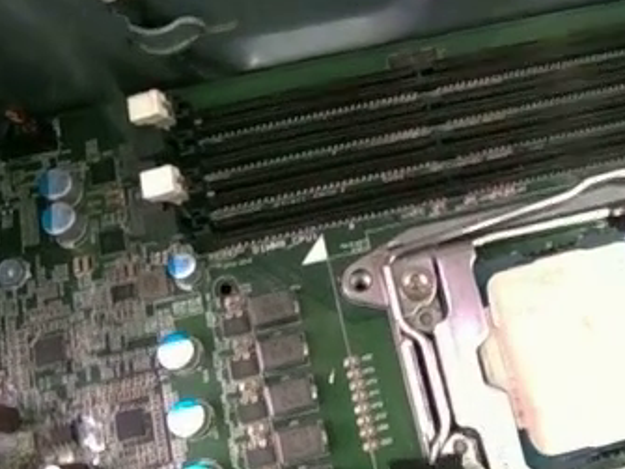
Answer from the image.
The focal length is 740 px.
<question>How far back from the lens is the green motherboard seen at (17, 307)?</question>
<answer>Approx. 185 mm.</answer>
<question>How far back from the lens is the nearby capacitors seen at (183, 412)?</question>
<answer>Approx. 167 mm.</answer>
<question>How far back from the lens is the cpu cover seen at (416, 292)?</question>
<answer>Approx. 174 mm.</answer>
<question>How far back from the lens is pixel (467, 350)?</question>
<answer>Approx. 169 mm.</answer>
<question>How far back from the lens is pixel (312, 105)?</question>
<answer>Approx. 192 mm.</answer>
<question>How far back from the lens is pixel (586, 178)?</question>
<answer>Approx. 183 mm.</answer>
